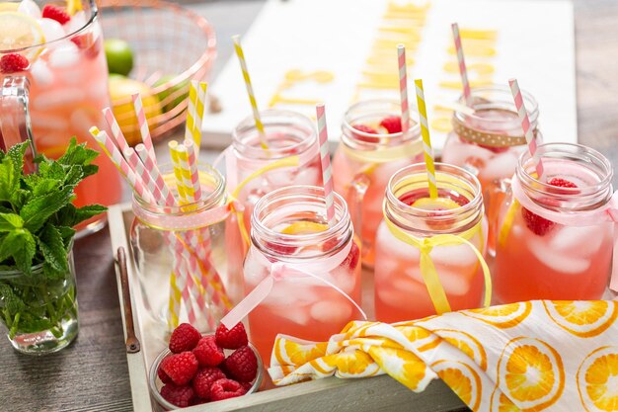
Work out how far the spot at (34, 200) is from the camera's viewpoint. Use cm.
About 87.1 centimeters from the camera.

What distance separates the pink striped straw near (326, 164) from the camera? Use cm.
The depth is 87.0 centimeters.

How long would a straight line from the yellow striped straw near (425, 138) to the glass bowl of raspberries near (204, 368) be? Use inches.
Around 9.3 inches.

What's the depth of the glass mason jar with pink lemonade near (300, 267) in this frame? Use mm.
Estimated at 870 millimeters.

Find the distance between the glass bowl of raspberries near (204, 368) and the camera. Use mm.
Close to 866 millimeters.

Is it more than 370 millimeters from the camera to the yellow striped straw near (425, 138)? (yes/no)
yes

